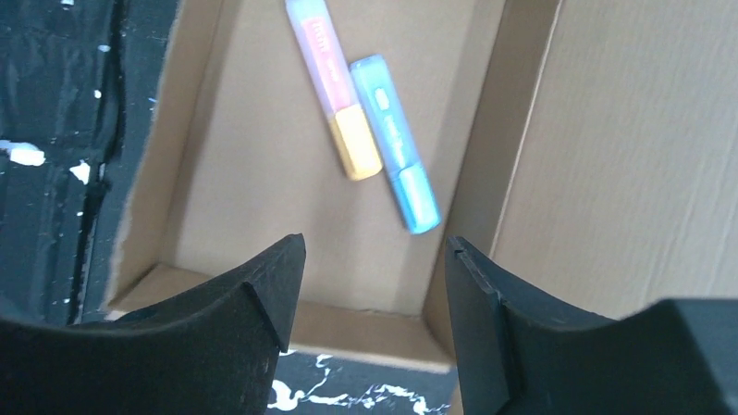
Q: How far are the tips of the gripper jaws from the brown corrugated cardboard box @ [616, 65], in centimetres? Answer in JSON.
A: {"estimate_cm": 23.2}
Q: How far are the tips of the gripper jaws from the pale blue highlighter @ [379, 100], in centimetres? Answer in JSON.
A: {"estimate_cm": 13.1}
